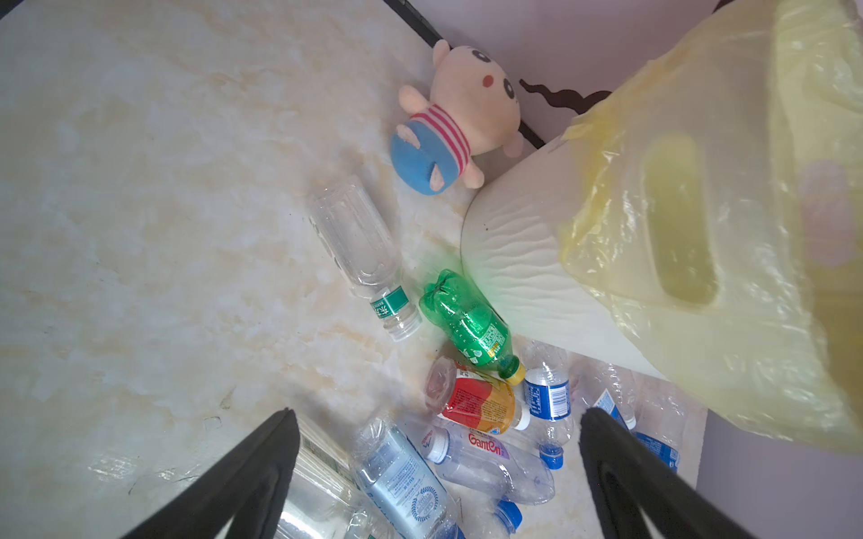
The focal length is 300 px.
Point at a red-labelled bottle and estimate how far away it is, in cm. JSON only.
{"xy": [472, 404], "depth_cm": 32.7}
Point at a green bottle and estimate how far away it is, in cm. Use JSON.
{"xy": [470, 322], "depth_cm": 33.6}
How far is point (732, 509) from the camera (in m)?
0.58
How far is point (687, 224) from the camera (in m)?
0.15
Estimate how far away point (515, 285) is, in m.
0.30
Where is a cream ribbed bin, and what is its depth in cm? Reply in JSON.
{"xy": [514, 262], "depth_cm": 29.7}
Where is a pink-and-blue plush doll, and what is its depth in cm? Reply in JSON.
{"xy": [448, 122], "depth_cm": 33.0}
